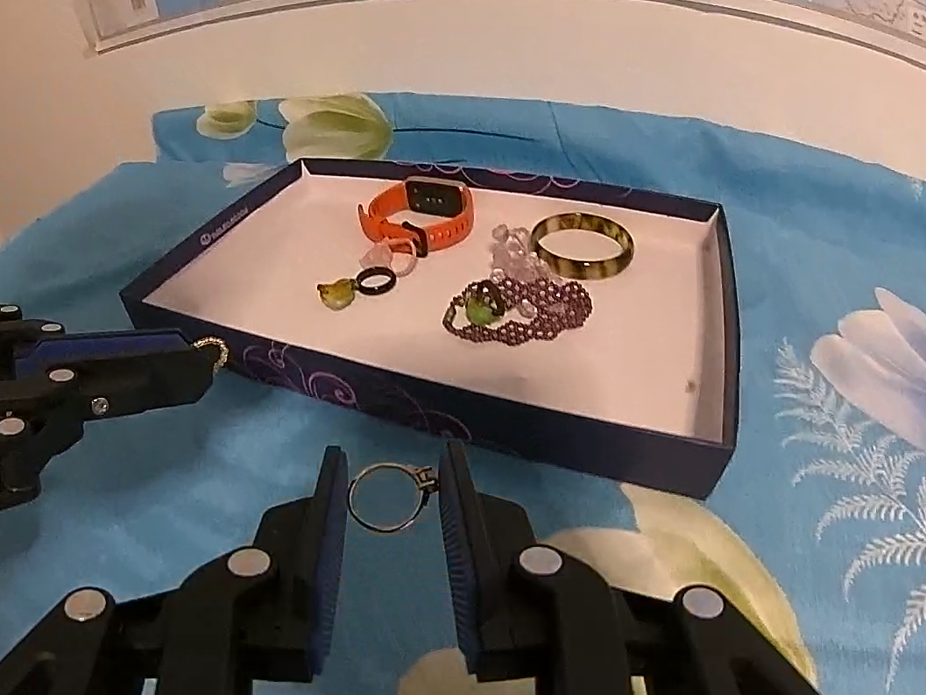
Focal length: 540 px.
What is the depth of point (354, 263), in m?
0.315
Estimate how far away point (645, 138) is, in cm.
35.2
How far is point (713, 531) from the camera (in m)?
0.154
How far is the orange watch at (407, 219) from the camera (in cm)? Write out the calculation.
True span ≈ 7.0 cm
Edge pixels: (366, 235), (471, 197)
Span in the image = √((471 − 366)² + (235 − 197)²) = 112 px
Depth = focal length × true span ÷ span in the image = 540 × 7.0 ÷ 112 = 33.8 cm
